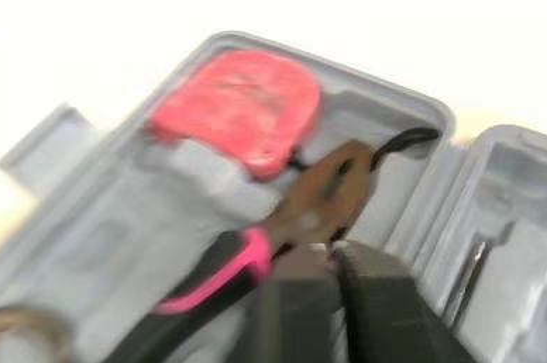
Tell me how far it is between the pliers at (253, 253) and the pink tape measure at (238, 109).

~6.9 cm

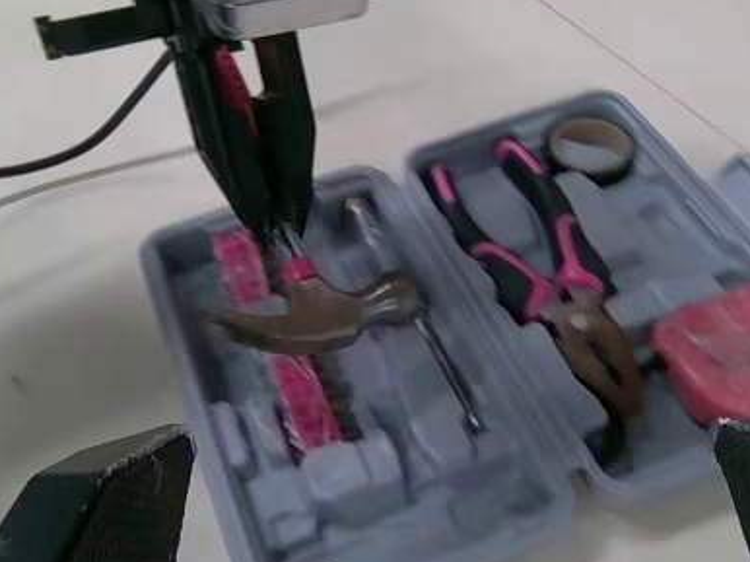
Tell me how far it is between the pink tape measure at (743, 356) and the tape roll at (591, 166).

~12.6 cm

